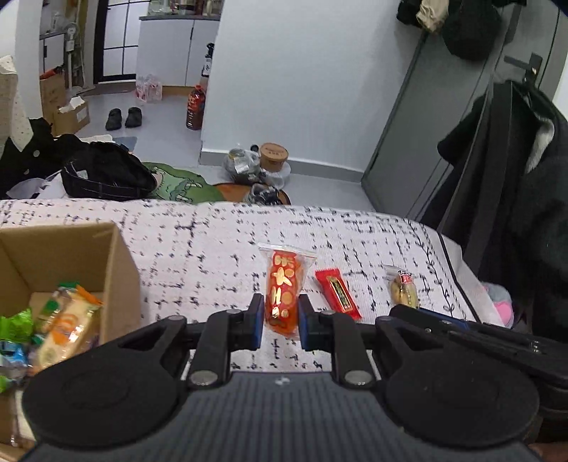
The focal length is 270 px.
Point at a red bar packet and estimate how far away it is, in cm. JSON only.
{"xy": [337, 293], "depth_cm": 28.9}
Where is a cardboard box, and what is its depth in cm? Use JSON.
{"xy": [71, 256], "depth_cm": 19.6}
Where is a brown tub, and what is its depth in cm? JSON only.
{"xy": [273, 155], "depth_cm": 118.8}
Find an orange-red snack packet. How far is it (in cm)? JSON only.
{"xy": [286, 290], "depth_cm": 14.3}
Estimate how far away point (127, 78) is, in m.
2.165
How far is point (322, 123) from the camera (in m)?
1.247
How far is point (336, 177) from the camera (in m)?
1.474
